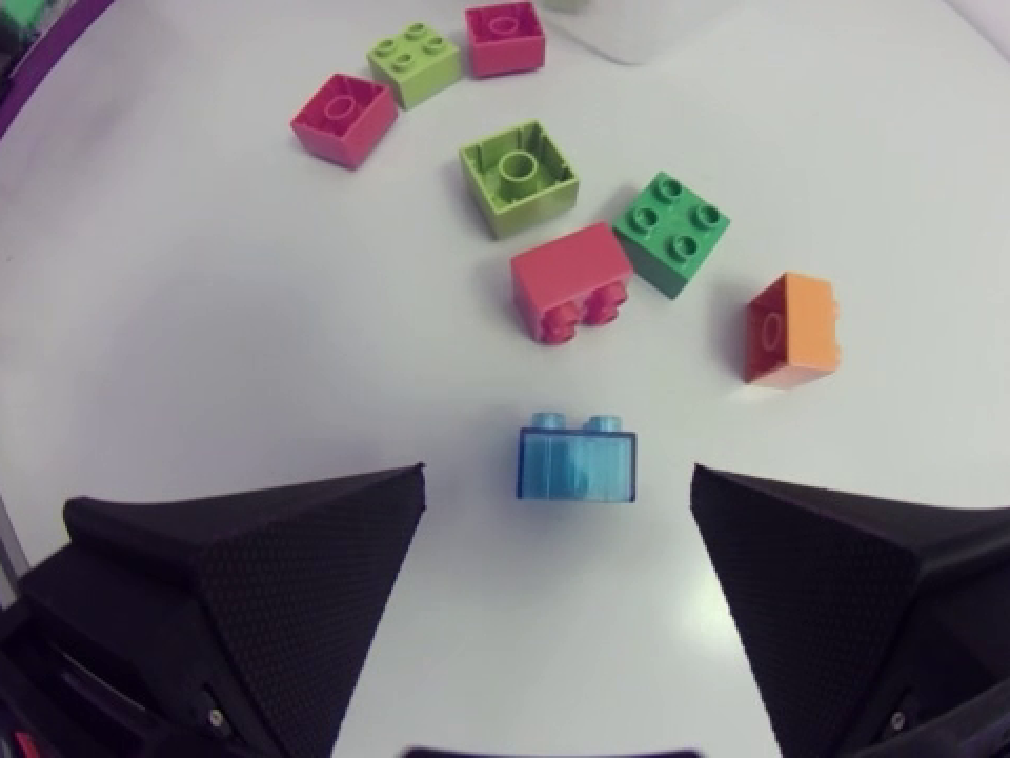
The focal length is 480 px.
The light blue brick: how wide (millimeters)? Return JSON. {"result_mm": 19}
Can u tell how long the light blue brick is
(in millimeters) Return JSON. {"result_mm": 31}
